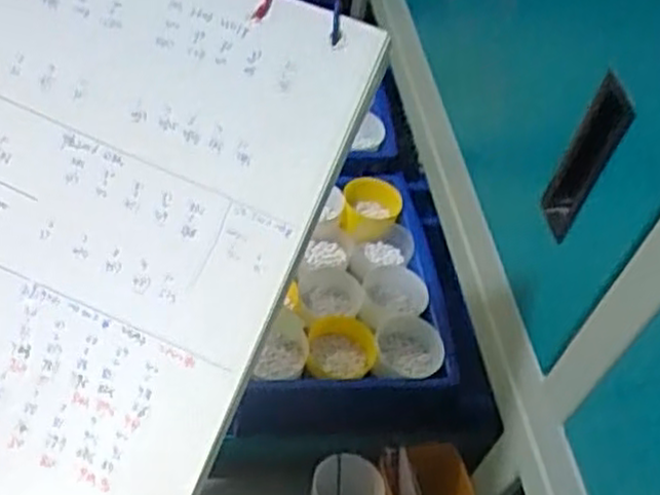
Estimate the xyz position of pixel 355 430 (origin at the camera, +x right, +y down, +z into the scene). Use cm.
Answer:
(2.1, 17.5, 73.1)

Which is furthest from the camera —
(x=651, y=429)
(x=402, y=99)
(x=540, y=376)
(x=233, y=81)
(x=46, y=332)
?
(x=402, y=99)

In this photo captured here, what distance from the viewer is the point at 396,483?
2.240 ft

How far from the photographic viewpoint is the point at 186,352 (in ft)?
1.05

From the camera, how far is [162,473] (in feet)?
1.00

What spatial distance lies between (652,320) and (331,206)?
389 millimetres

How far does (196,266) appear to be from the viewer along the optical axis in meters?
0.33

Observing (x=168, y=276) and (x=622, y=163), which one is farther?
(x=622, y=163)

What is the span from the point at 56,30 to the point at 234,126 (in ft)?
0.31

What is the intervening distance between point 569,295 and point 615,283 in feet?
0.17

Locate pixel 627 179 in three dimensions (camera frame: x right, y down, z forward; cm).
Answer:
(17.2, -4.0, 50.4)

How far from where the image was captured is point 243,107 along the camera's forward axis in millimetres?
347

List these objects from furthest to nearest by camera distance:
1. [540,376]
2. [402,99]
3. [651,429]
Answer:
[402,99]
[540,376]
[651,429]

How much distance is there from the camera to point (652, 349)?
1.584ft

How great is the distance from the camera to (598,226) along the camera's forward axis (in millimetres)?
529

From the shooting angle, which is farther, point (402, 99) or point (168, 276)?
point (402, 99)

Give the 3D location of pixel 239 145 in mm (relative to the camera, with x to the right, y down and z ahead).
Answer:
(-42, -46, 343)

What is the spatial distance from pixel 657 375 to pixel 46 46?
0.38m

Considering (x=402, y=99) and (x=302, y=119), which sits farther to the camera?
(x=402, y=99)

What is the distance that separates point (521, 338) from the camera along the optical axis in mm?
635

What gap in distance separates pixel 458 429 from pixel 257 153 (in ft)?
1.58

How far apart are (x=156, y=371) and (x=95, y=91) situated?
0.13 meters

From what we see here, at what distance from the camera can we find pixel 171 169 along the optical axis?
33.9cm
